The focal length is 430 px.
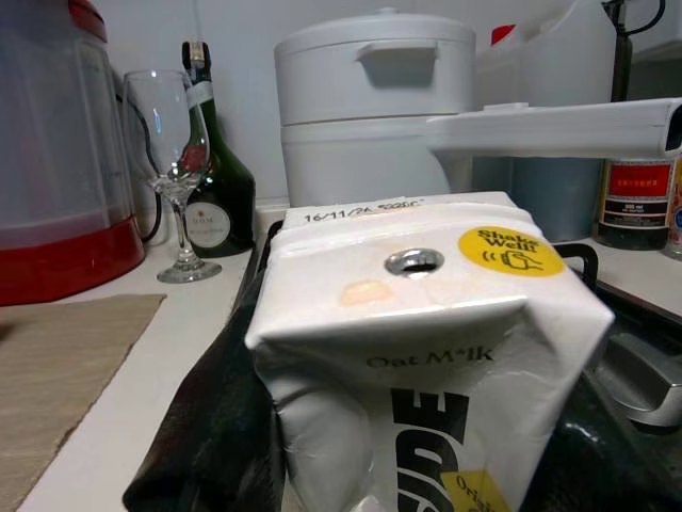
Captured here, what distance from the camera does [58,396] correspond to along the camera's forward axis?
0.745 ft

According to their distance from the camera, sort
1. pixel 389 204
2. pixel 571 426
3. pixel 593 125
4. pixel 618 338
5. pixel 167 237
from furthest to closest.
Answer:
pixel 167 237, pixel 593 125, pixel 618 338, pixel 389 204, pixel 571 426

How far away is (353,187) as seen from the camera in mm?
366

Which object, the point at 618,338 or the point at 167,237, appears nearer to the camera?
the point at 618,338

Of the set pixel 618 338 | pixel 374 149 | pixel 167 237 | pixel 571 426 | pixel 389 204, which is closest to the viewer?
pixel 571 426

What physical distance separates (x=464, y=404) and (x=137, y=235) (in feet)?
1.674

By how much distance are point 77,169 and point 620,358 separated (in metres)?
0.451

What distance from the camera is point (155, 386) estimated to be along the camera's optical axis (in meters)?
0.235

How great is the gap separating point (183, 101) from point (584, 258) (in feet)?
1.241

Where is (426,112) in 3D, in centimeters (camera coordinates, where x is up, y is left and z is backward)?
(11.4, -7.2, -35.3)

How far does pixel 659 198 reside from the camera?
0.404 meters

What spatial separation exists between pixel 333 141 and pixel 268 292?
12.47 inches

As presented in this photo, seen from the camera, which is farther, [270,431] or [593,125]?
[593,125]

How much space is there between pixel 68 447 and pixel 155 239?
41.1cm

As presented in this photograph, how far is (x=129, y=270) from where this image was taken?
47.1 centimetres

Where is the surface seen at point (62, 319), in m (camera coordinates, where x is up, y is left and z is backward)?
(-0.054, 0.218, -0.340)

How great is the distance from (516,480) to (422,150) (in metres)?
0.320

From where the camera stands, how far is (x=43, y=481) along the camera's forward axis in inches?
6.71

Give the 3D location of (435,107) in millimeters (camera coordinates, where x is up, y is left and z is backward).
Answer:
(119, -79, -354)

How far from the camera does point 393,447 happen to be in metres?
0.067

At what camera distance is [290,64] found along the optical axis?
1.241 feet

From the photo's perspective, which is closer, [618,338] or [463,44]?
[618,338]

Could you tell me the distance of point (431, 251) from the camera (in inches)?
2.52
